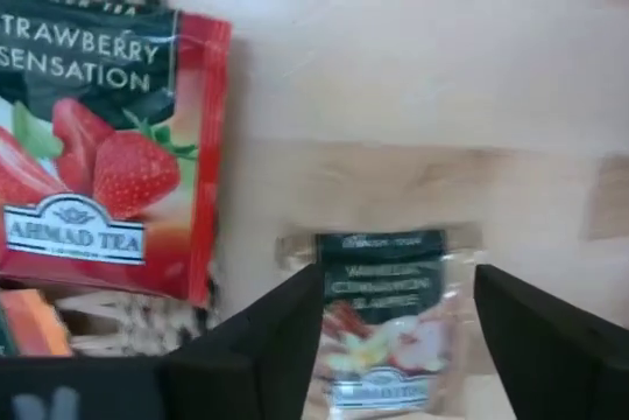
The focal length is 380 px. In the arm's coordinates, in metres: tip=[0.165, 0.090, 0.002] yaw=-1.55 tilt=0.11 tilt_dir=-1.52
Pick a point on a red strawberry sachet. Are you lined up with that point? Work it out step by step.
Red strawberry sachet: at (94, 152)
Spot straight below the gripper: (395, 261)
Offset right in the picture ≈ -0.078 m
Offset up in the picture ≈ 0.036 m
Picture right, in the arm's axes = (cos(yaw), sin(yaw)) = (cos(-1.55), sin(-1.55)) = (0.021, -1.000)
Picture up, in the arm's axes = (-sin(yaw), cos(yaw)) = (1.000, 0.021)
Move = offset right · picture right + offset up · picture up = -0.078 · (0.021, -1.000) + 0.036 · (1.000, 0.021) = (0.034, 0.079) m
Goal = tip + move = (0.165, 0.090) + (0.034, 0.079) = (0.199, 0.169) m
Length of the move = √(0.034² + 0.079²) = 0.086 m
Lined up (within 0.02 m)? 0.086 ≥ 0.02, so no
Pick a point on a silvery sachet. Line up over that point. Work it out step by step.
Silvery sachet: at (386, 315)
Spot straight below the gripper: (395, 261)
Offset right in the picture ≈ -0.002 m
Offset up in the picture ≈ -0.018 m
Picture right, in the arm's axes = (cos(yaw), sin(yaw)) = (cos(-1.55), sin(-1.55)) = (0.021, -1.000)
Picture up, in the arm's axes = (-sin(yaw), cos(yaw)) = (1.000, 0.021)
Move = offset right · picture right + offset up · picture up = -0.002 · (0.021, -1.000) + (-0.018) · (1.000, 0.021) = (-0.018, 0.002) m
Goal = tip + move = (0.165, 0.090) + (-0.018, 0.002) = (0.147, 0.092) m
Length of the move = √((-0.018)² + 0.002²) = 0.018 m
Lined up already (within 0.02 m)? 0.018 < 0.02, so yes
